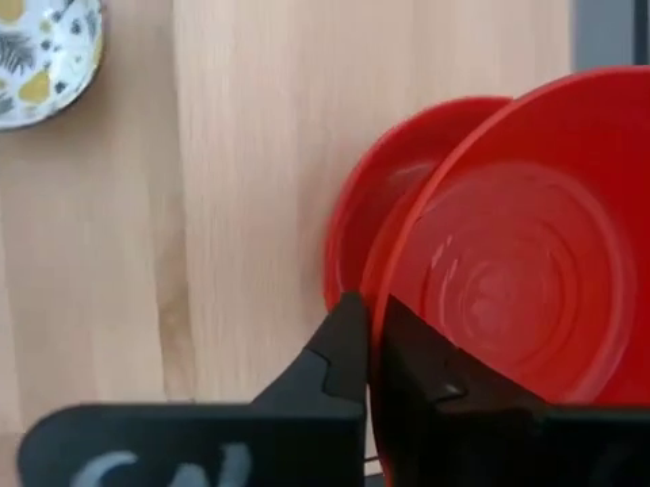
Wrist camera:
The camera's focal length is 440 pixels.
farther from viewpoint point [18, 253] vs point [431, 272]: point [18, 253]
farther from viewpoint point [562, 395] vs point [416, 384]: point [562, 395]
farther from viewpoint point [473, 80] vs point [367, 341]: point [473, 80]
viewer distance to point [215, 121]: 7 inches
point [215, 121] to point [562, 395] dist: 7 inches
